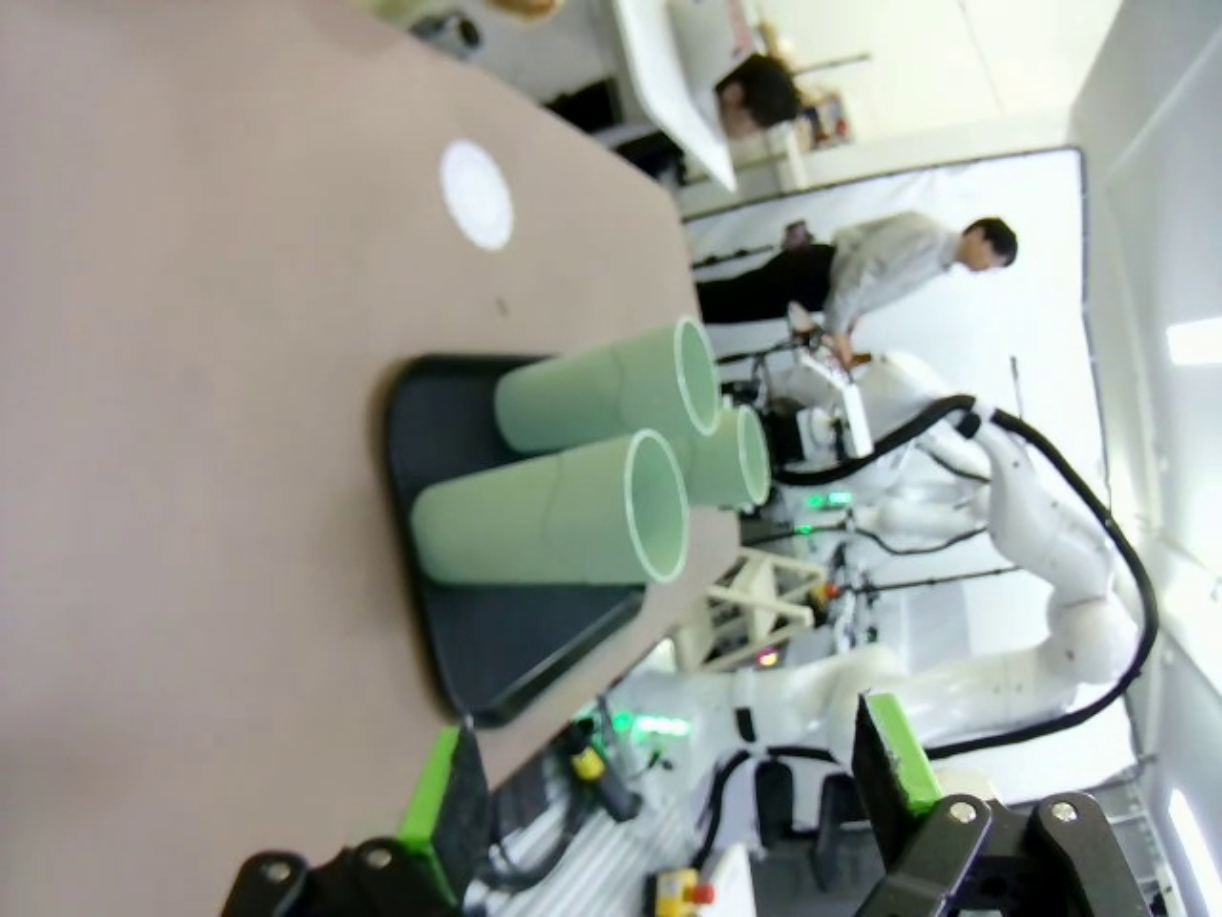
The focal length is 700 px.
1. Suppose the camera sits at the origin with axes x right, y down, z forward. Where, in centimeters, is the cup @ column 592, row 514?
-1.1, 2.3, 36.4
